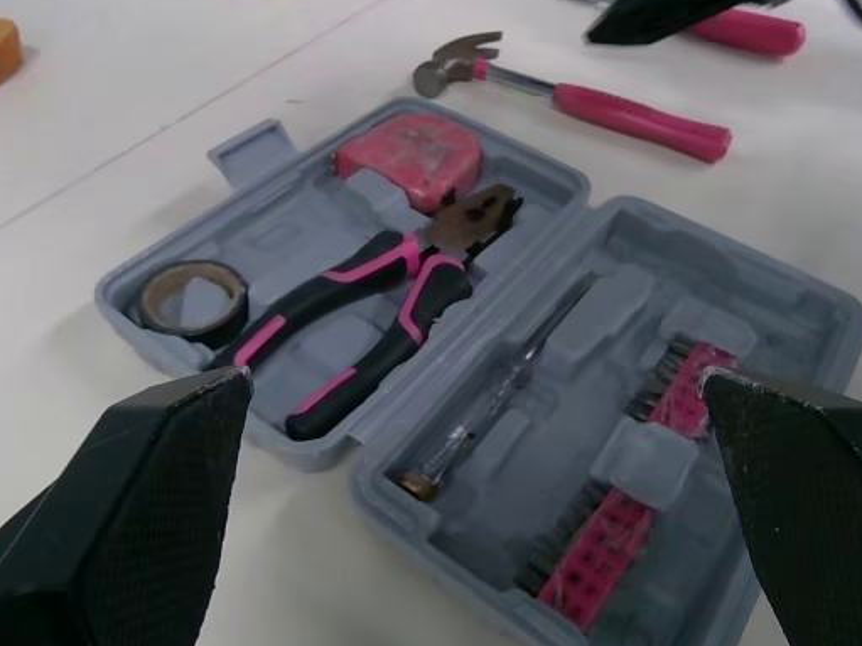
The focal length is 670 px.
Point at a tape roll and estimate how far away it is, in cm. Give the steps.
Pixel: (194, 301)
Opposite edges: (143, 284), (247, 314)
Apparent span = sqrt((247 - 143)^2 + (314 - 284)^2) = 108 px
Actual span: about 4.5 cm
Distance from the camera = focal length * actual span / apparent span = 670 * 4.5 / 108 = 27.9 cm
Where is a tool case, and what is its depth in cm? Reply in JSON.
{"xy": [672, 279], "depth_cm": 28.6}
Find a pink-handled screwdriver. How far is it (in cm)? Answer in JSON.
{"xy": [761, 34], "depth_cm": 44.6}
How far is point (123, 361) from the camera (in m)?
0.254
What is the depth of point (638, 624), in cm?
19.5
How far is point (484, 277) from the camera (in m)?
0.279
